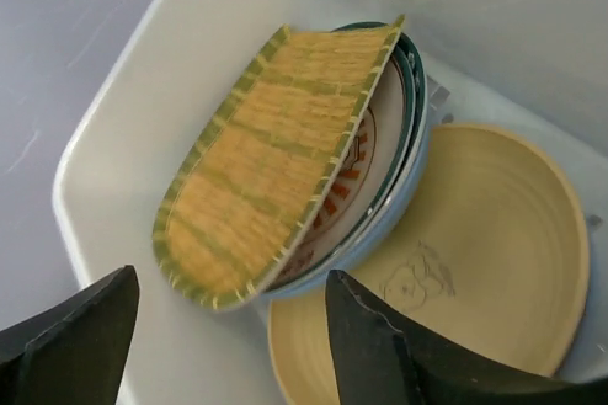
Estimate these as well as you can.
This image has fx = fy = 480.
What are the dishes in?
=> A white bin.
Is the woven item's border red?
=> No, its border is green.
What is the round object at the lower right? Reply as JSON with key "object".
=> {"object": "plate"}
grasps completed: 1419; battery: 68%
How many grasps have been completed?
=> 1419 grasps
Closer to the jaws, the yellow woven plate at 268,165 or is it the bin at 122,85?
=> the yellow woven plate
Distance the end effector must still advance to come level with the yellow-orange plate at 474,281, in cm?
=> 6.0 cm
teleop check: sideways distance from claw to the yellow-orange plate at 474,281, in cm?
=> right by 12.6 cm
